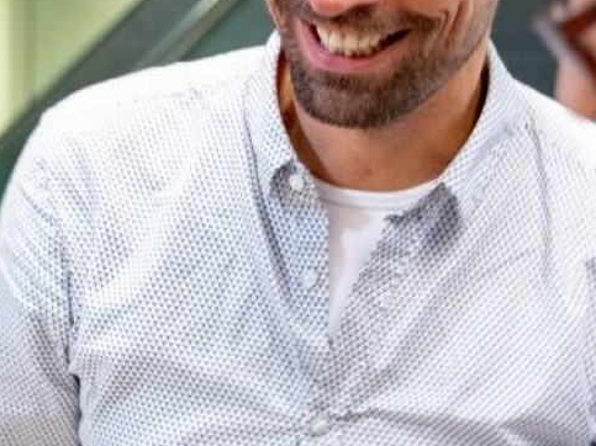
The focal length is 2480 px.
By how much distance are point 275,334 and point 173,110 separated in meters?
0.21

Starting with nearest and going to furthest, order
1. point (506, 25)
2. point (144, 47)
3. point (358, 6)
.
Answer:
point (358, 6) < point (506, 25) < point (144, 47)

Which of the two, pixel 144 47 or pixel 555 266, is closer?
pixel 555 266

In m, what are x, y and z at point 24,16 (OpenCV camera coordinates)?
(-0.85, -0.65, 7.94)

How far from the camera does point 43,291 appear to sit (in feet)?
5.78

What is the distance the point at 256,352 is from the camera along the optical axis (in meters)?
1.71

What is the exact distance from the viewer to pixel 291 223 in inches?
68.1

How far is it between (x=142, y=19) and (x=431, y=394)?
19.7 feet

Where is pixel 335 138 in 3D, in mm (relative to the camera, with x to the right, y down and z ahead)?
(26, -60, 1764)

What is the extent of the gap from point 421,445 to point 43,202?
33 cm

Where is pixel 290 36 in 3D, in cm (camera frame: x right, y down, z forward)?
(0, -13, 172)

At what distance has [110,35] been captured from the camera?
7.66 metres

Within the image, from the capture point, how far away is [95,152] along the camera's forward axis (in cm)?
181

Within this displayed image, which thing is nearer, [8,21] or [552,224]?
[552,224]

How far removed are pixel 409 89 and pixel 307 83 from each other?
7cm

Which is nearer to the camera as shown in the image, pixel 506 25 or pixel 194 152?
pixel 194 152

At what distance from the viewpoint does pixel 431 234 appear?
174cm

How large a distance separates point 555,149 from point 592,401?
0.70 ft

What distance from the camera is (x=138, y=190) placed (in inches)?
70.2

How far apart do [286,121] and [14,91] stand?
6.58 m

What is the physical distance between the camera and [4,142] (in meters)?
7.68

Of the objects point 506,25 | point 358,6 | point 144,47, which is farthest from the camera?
point 144,47

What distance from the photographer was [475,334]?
1.72 m
